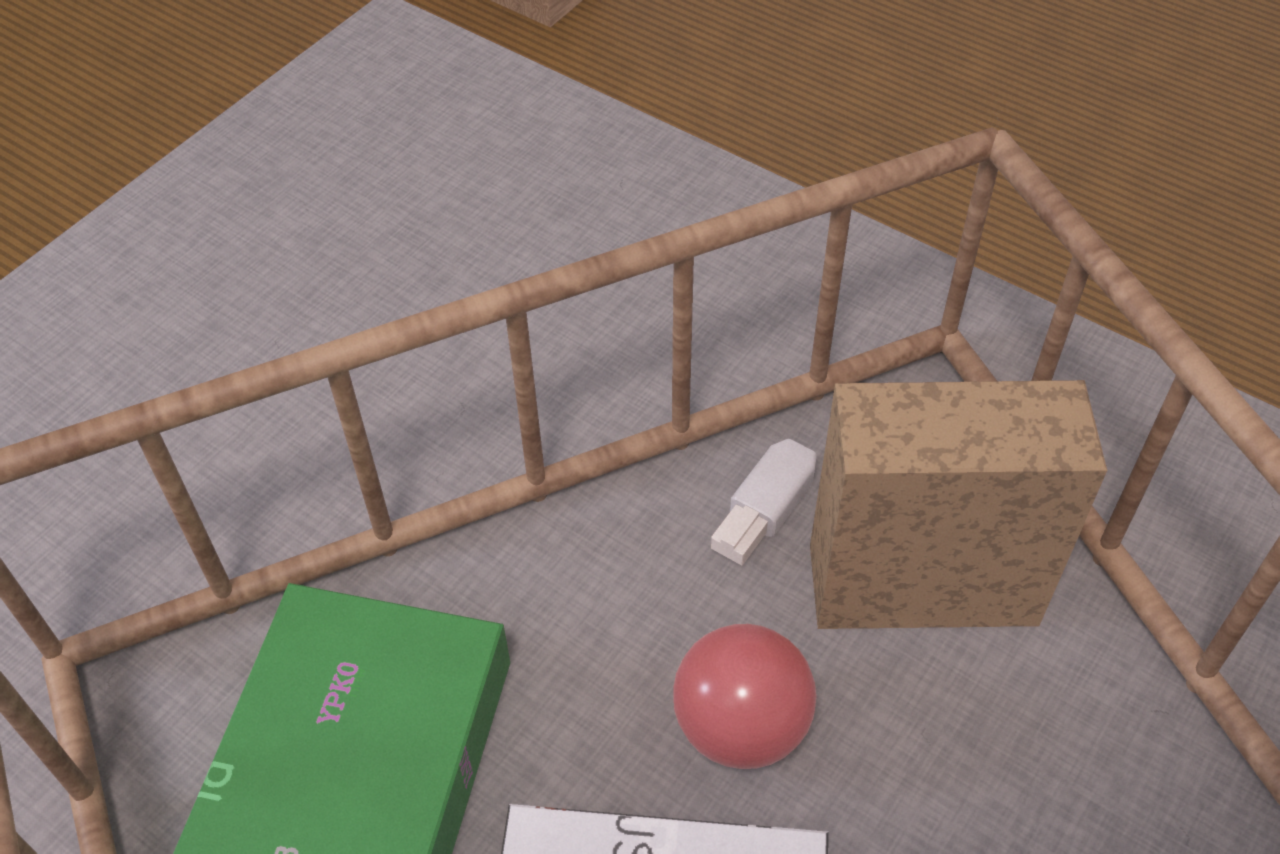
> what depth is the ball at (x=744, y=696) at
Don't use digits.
three hundred seventy-five millimetres
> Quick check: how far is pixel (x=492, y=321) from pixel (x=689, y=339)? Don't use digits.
seventy-one millimetres
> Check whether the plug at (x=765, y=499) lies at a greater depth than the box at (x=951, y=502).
yes
